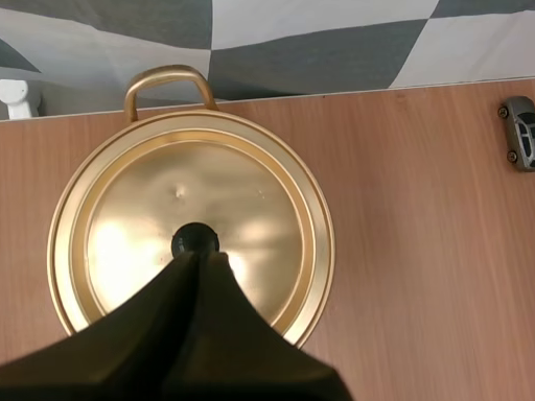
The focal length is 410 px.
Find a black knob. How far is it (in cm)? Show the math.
Pixel: (194, 241)
Edges: (171, 240), (217, 238)
Size in pixels = sqrt((217 - 171)^2 + (240 - 238)^2) = 46 px
Actual size ≈ 2.6 cm
Distance = focal length * actual size / size in pixels = 410 * 2.6 / 46 = 23.2 cm
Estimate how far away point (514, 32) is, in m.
0.318
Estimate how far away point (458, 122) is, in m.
0.360
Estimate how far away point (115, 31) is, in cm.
25.2
